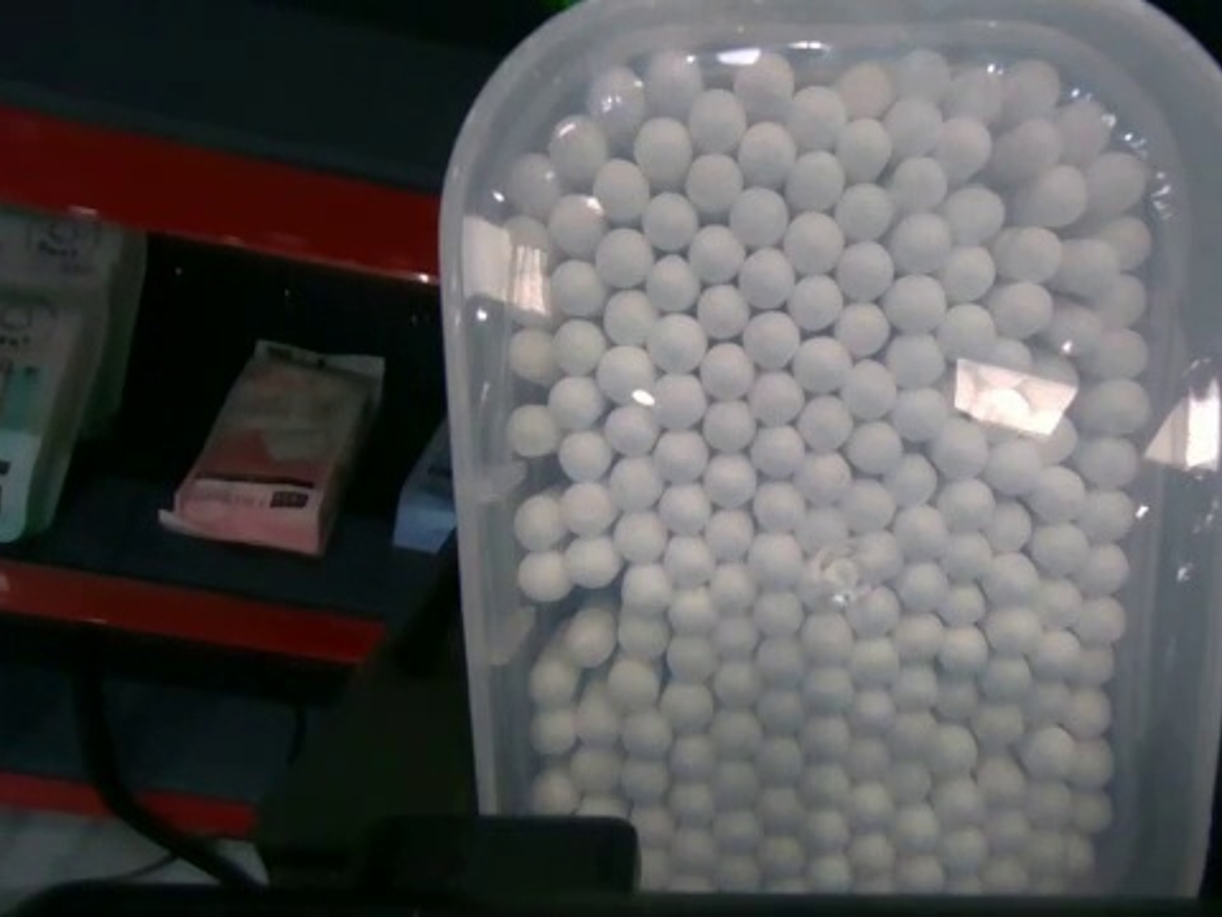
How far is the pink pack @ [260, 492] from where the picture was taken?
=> Maybe 67.6cm.
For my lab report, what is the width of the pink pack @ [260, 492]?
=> 12.4cm or so.
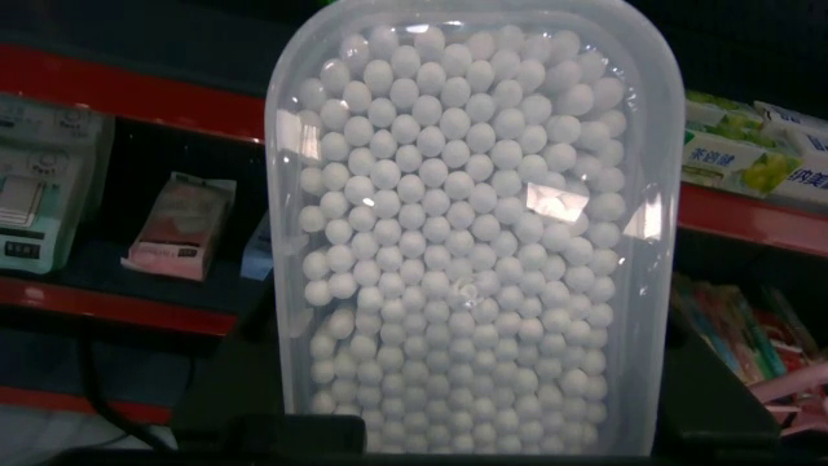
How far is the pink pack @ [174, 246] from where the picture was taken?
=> Maybe 67.8cm.
